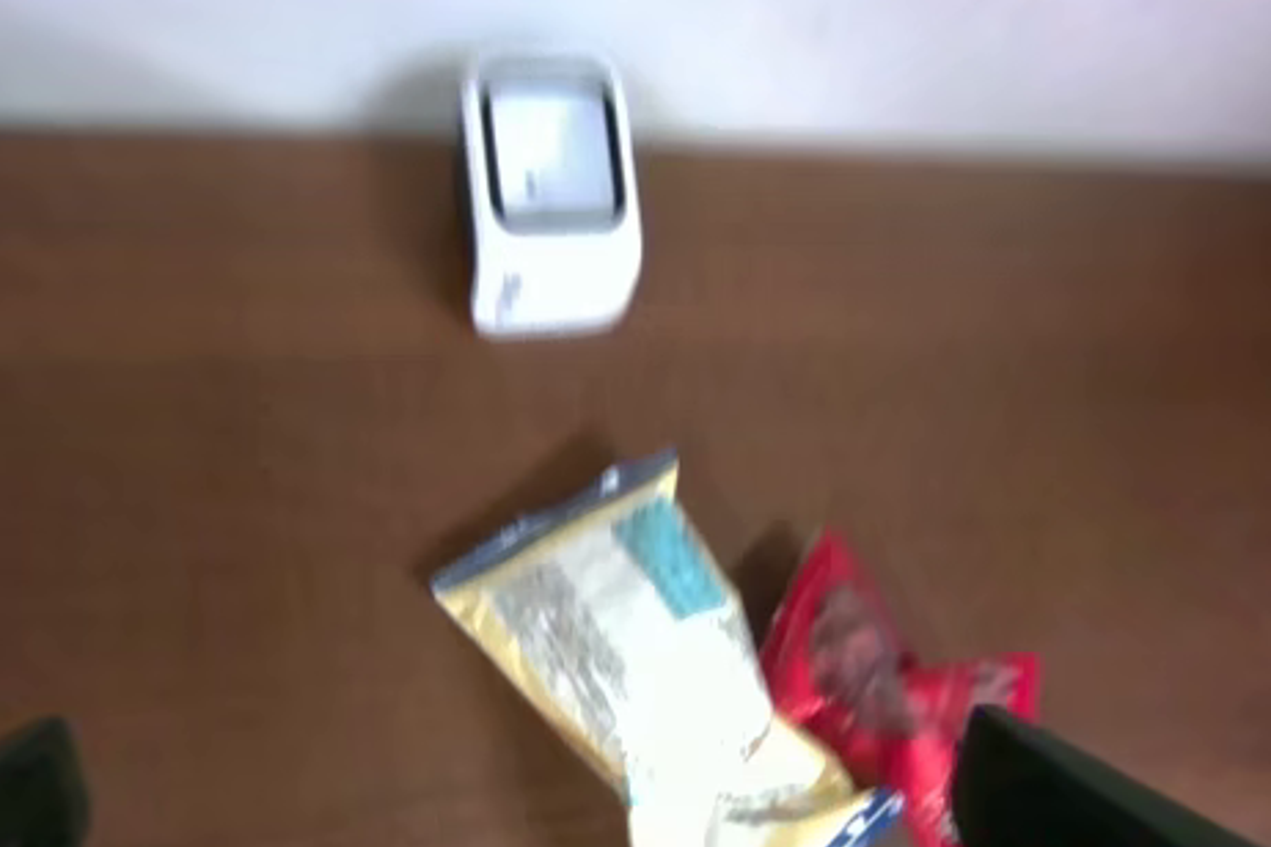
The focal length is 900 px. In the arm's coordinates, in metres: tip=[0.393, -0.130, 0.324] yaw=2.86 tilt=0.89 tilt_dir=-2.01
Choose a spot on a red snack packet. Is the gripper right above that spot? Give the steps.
Red snack packet: pixel (887, 705)
Going straight down, the gripper lands at: (373, 822)
Offset right in the picture ≈ 0.227 m
Offset up in the picture ≈ 0.052 m
Picture right, in the arm's axes = (cos(yaw), sin(yaw)) = (cos(2.86), sin(2.86)) = (-0.961, 0.278)
Picture up, in the arm's axes = (-sin(yaw), cos(yaw)) = (-0.278, -0.961)
Move = offset right × picture right + offset up × picture up = 0.227 × (-0.961, 0.278) + 0.052 × (-0.278, -0.961) = (-0.233, 0.013) m
Goal = tip + move = (0.393, -0.130) + (-0.233, 0.013) = (0.160, -0.117) m
Length of the move = √((-0.233)² + 0.013²) = 0.233 m
Lined up (within 0.02 m)? 0.233 ≥ 0.02, so no
